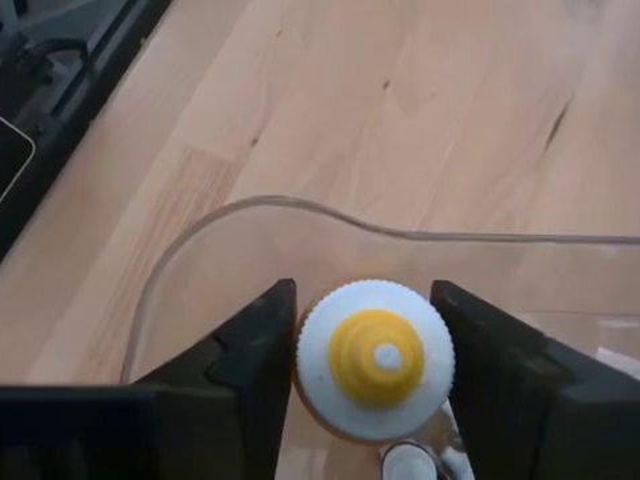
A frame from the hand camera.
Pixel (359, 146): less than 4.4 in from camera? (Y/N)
N.
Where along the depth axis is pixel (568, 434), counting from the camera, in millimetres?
About 57 mm.
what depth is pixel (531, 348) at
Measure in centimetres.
I'd say 7.3 cm.
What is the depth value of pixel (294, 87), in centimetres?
Depth: 23.5 cm.
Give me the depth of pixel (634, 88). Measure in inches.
It's roughly 8.5 in from the lens.
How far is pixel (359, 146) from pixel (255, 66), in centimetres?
Approximately 7.8 cm.
